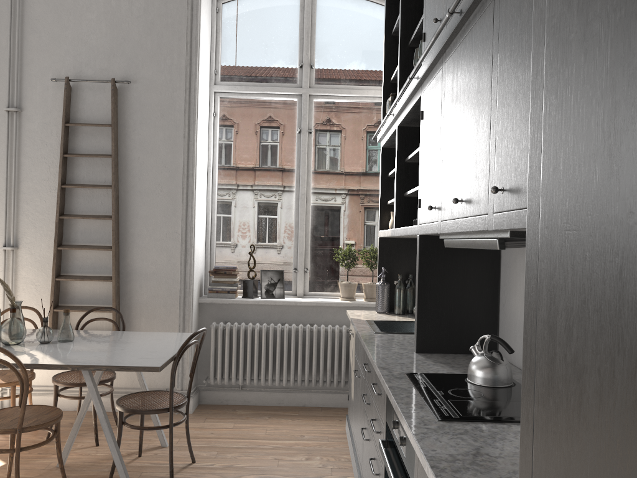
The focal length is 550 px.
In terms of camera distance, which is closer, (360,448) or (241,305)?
(360,448)

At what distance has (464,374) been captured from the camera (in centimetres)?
226

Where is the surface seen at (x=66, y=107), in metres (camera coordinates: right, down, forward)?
(-2.09, -1.13, 4.58)

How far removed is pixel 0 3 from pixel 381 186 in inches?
140

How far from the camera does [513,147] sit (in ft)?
4.79

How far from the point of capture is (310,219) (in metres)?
5.18

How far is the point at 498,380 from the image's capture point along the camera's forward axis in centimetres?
206

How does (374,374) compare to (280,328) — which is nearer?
(374,374)

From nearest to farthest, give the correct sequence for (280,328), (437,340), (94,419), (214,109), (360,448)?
(437,340), (360,448), (94,419), (280,328), (214,109)

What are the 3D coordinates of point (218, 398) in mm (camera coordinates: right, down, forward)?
(-899, 1385, 4934)

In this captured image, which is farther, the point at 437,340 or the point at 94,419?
the point at 94,419

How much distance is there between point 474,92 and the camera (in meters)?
1.83

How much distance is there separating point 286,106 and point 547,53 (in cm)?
456

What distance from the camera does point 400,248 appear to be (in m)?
4.31

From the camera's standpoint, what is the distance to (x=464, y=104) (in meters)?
1.94

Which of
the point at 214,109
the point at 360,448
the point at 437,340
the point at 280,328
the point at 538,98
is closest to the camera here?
the point at 538,98

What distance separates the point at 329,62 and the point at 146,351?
3.19m

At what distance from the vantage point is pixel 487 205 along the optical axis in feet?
5.47

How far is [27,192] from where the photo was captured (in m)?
4.65

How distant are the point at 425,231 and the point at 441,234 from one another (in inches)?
8.7

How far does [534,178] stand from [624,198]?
25cm

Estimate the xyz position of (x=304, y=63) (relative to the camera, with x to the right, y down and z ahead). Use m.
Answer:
(-0.13, -1.68, 5.14)

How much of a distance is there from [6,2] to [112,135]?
1470 mm
